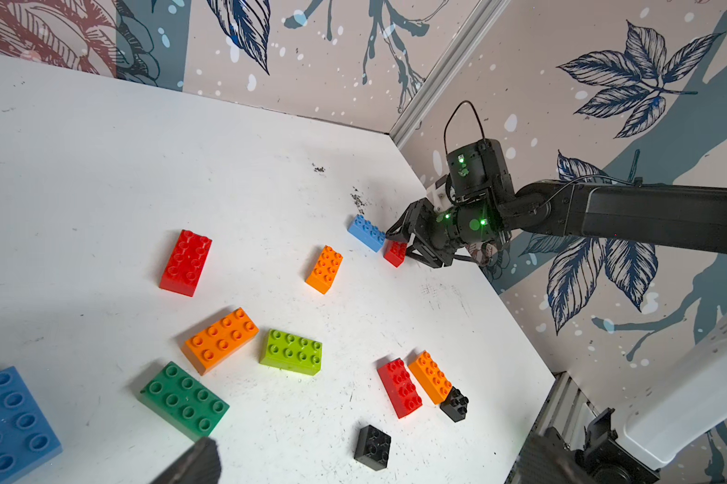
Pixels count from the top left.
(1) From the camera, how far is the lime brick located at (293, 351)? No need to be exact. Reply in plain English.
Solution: The lime brick located at (293, 351) lies at roughly 0.34 meters from the camera.
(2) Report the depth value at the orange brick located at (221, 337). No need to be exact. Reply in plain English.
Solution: From where the picture was taken, the orange brick located at (221, 337) is about 0.31 meters away.
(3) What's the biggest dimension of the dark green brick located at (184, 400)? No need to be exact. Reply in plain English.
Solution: The length of the dark green brick located at (184, 400) is about 0.06 meters.
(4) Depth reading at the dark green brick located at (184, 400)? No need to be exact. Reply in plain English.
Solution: The distance between the lens and the dark green brick located at (184, 400) is 0.26 meters.
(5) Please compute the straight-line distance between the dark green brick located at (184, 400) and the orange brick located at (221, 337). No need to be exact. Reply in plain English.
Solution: The dark green brick located at (184, 400) and the orange brick located at (221, 337) sit about 0.06 meters from each other.
